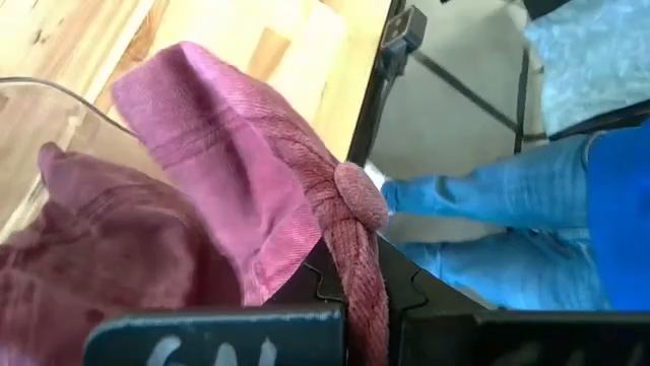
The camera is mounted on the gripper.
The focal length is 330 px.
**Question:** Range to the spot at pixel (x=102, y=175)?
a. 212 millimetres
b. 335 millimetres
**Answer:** a

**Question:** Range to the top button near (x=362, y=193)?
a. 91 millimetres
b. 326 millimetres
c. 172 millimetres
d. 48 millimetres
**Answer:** a

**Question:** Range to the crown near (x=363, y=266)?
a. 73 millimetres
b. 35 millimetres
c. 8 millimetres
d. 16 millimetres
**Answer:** a

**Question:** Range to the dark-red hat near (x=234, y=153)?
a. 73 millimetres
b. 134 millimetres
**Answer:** b

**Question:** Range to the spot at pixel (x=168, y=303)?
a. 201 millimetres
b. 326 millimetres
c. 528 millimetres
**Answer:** a

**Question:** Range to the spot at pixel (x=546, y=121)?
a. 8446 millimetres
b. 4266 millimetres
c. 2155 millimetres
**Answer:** c

